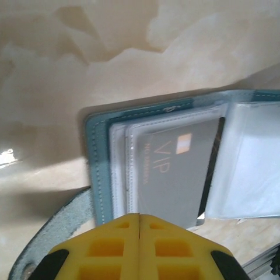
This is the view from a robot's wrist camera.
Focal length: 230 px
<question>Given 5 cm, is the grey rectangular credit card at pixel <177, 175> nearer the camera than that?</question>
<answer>no</answer>
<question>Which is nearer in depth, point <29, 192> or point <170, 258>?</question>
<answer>point <170, 258></answer>
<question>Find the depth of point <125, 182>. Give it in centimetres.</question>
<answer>11.8 cm</answer>
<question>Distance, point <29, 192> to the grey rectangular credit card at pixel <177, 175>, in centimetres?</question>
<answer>7.6 cm</answer>
